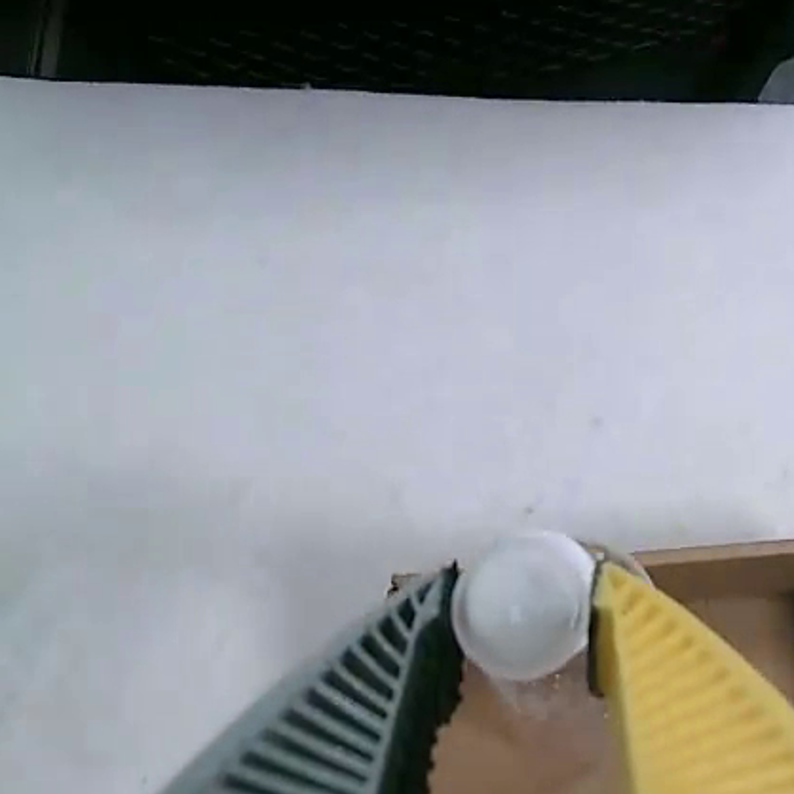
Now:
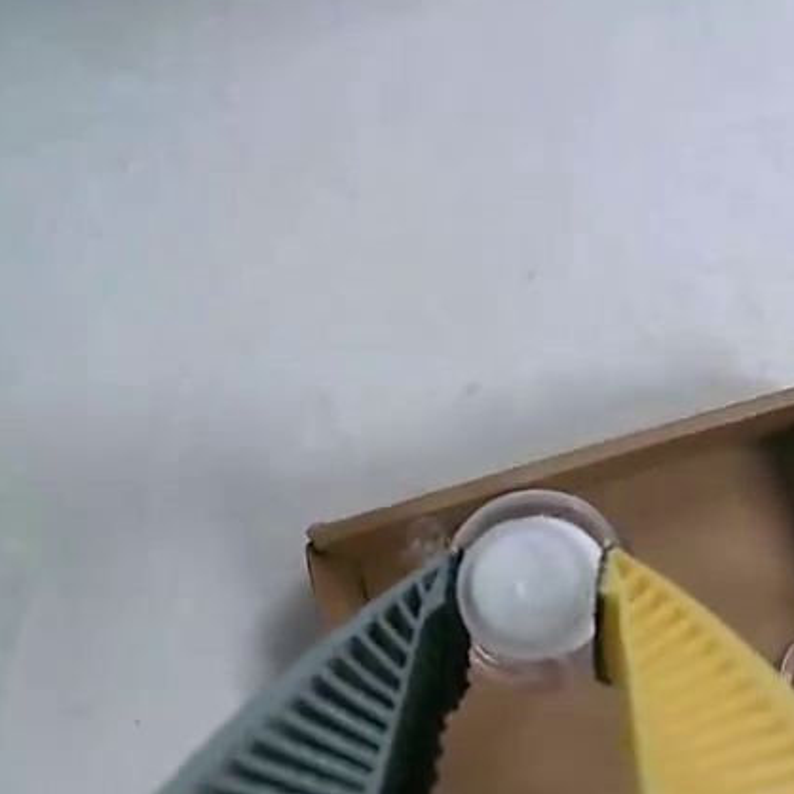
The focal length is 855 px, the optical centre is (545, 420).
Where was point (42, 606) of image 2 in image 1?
[81, 625]
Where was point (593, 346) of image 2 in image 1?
[646, 483]
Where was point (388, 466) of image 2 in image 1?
[441, 554]
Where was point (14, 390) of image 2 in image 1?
[115, 420]
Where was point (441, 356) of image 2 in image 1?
[509, 465]
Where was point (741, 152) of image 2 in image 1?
[792, 350]
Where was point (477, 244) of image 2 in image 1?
[558, 378]
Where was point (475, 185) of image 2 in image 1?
[564, 330]
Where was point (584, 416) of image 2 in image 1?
[628, 543]
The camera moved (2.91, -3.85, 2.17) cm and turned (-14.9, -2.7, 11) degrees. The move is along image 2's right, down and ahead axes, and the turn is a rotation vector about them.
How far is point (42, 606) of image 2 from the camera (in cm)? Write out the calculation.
In image 1: (81, 625)
Lens distortion: small
Corrected for the turn = (81, 625) rotated by (14.9, 2.7, -11) degrees = (172, 473)
Parallax in y = 473 − 606 = -133 px
Pixels from centre = 473 − 420 = 53 px
Depth = (focal length × move down − pixels from centre × move ahead) / parallax = (855 × (-3.85) − 53 × 2.17) / (-133) = (-3291.75 − 115.01) / (-133) = -3406.76 / (-133) = 25.6 cm
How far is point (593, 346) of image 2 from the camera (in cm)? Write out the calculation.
In image 1: (646, 483)
Lens distortion: small
Corrected for the turn = (646, 483) rotated by (14.9, 2.7, -11) degrees = (678, 235)
Parallax in y = 235 − 346 = -111 px
Pixels from centre = 235 − 420 = -185 px
Depth = (focal length × move down − pixels from centre × move ahead) / parallax = (855 × (-3.85) − (-185) × 2.17) / (-111) = (-3291.75 − (-401.45)) / (-111) = -2890.3 / (-111) = 26.0 cm
